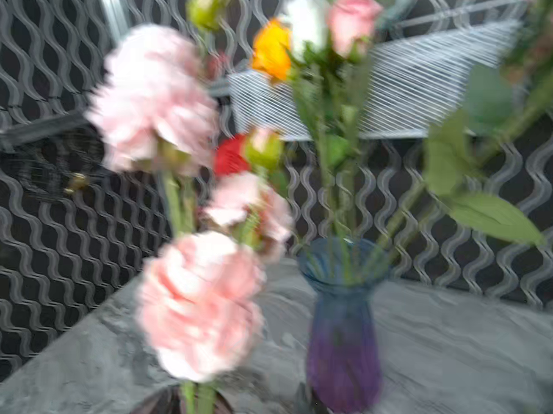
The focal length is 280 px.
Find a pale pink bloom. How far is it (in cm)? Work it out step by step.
Pixel: (200, 319)
Edges: (139, 302), (259, 310)
Apparent span = sqrt((259 - 139)^2 + (310 - 302)^2) = 120 px
Physical span ≈ 6.5 cm
Depth = focal length * physical span / apparent span = 280 * 6.5 / 120 = 15.2 cm
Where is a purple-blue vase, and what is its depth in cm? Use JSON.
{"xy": [344, 371], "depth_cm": 38.3}
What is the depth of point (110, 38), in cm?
71.4
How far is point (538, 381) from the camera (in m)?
0.399
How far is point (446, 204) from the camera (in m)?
0.231
